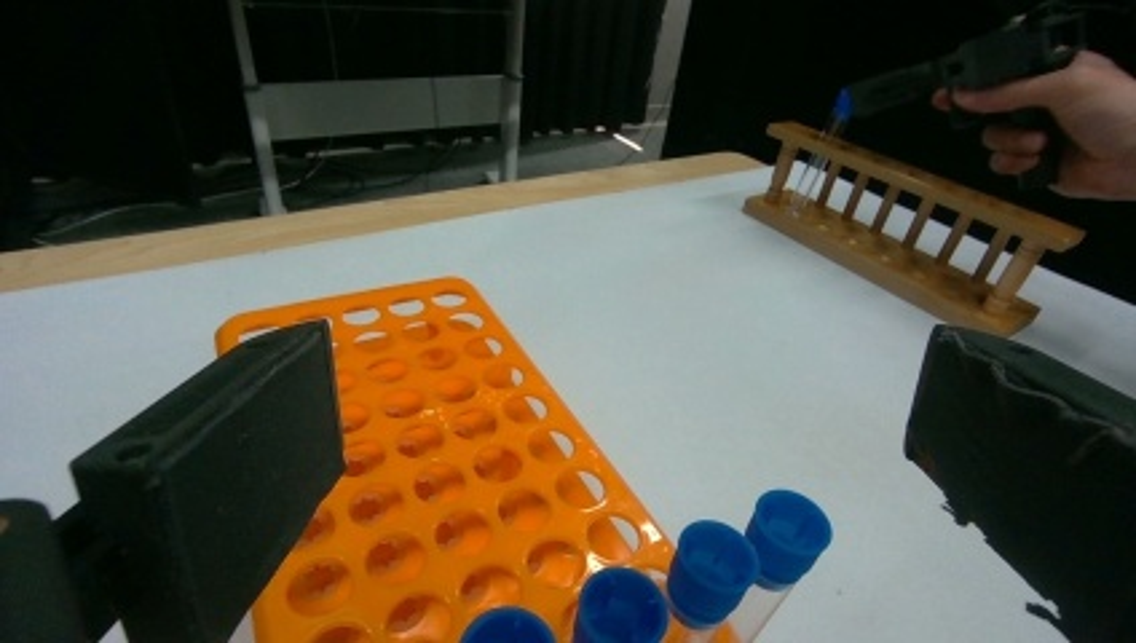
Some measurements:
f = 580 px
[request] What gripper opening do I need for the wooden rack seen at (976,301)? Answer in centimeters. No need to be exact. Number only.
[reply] 9
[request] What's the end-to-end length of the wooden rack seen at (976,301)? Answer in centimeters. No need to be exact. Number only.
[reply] 21
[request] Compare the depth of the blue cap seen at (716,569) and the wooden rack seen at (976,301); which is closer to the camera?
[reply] blue cap
